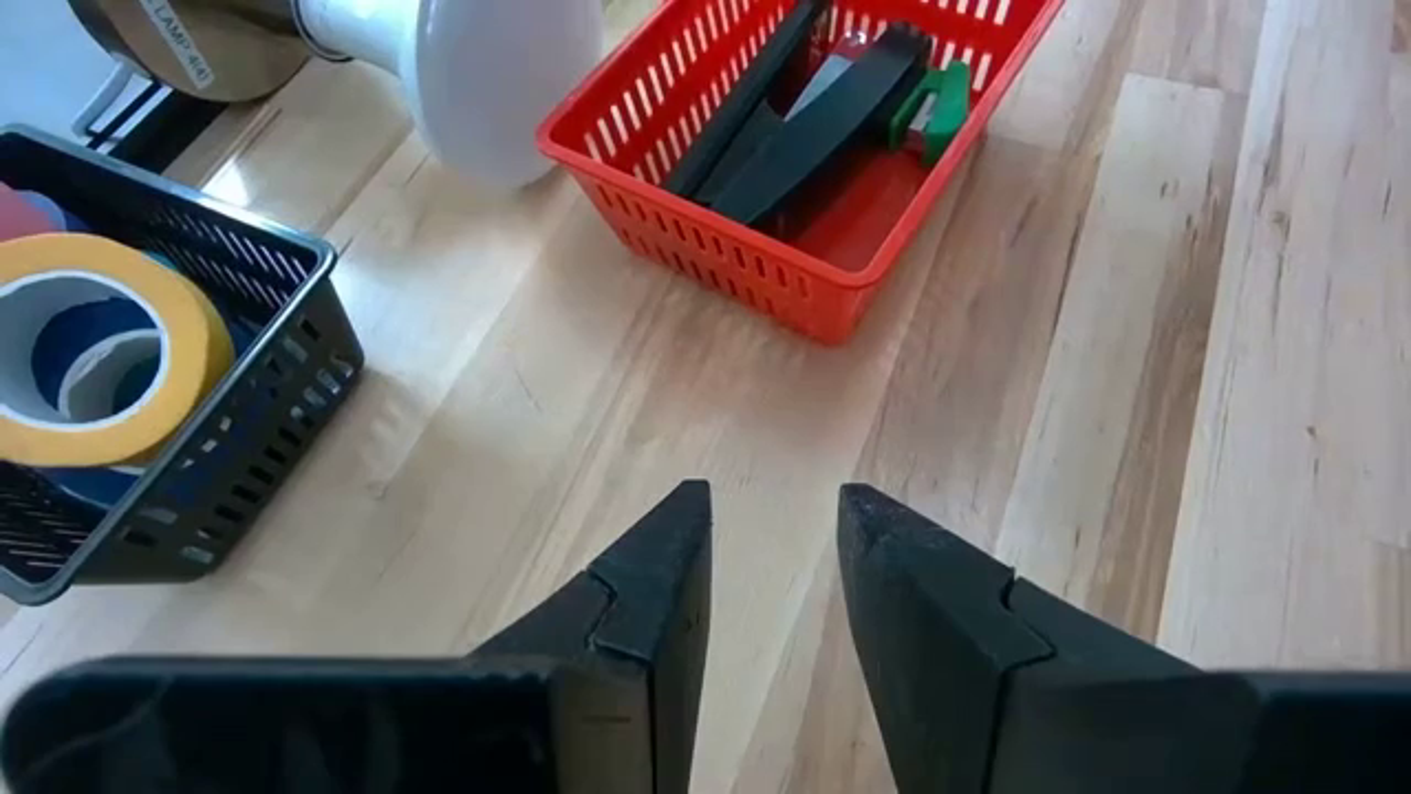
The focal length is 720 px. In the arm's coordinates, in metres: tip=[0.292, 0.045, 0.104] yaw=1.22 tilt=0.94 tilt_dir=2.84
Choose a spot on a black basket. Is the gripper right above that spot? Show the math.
Black basket: pixel (173, 528)
Where the gripper would land: (773, 676)
Gap right in the image ≈ -0.164 m
Gap up in the image ≈ 0.034 m
Image right, in the arm's axes = (cos(yaw), sin(yaw)) = (cos(1.22), sin(1.22)) = (0.344, 0.939)
Image up, in the arm's axes = (-sin(yaw), cos(yaw)) = (-0.939, 0.344)
Move = gap right · image right + gap up · image up = -0.164 · (0.344, 0.939) + 0.034 · (-0.939, 0.344) = (-0.088, -0.142) m
Target = tip + move = (0.292, 0.045) + (-0.088, -0.142) = (0.204, -0.097) m
Length of the move = √((-0.088)² + (-0.142)²) = 0.167 m
Lined up (within 0.02 m)? 0.167 ≥ 0.02, so no
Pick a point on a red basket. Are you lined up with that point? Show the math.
Red basket: pixel (620, 131)
Where the gripper would land: (773, 676)
Gap right in the image ≈ -0.045 m
Gap up in the image ≈ 0.173 m
Image right, in the arm's axes = (cos(yaw), sin(yaw)) = (cos(1.22), sin(1.22)) = (0.344, 0.939)
Image up, in the arm's axes = (-sin(yaw), cos(yaw)) = (-0.939, 0.344)
Move = gap right · image right + gap up · image up = -0.045 · (0.344, 0.939) + 0.173 · (-0.939, 0.344) = (-0.178, 0.017) m
Target = tip + move = (0.292, 0.045) + (-0.178, 0.017) = (0.114, 0.062) m
Length of the move = √((-0.178)² + 0.017²) = 0.179 m
Lined up (within 0.02 m)? 0.179 ≥ 0.02, so no
